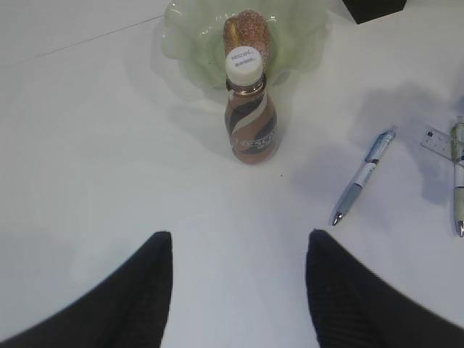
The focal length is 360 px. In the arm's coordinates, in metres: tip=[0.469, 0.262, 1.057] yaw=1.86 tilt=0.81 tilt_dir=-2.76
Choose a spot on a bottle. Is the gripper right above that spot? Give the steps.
Bottle: at (250, 110)
Where the gripper would land: (261, 307)
Offset right in the picture: about -0.002 m
Offset up in the picture: about 0.168 m
Picture right, in the arm's axes = (cos(yaw), sin(yaw)) = (cos(1.86), sin(1.86)) = (-0.285, 0.958)
Picture up, in the arm's axes = (-sin(yaw), cos(yaw)) = (-0.958, -0.285)
Move = offset right * picture right + offset up * picture up = -0.002 * (-0.285, 0.958) + 0.168 * (-0.958, -0.285) = (-0.160, -0.050) m
Goal = tip + move = (0.469, 0.262) + (-0.160, -0.050) = (0.309, 0.212) m
Length of the move = sqrt((-0.160)^2 + (-0.050)^2) = 0.168 m
Lined up (within 0.02 m)? 0.168 >= 0.02, so no
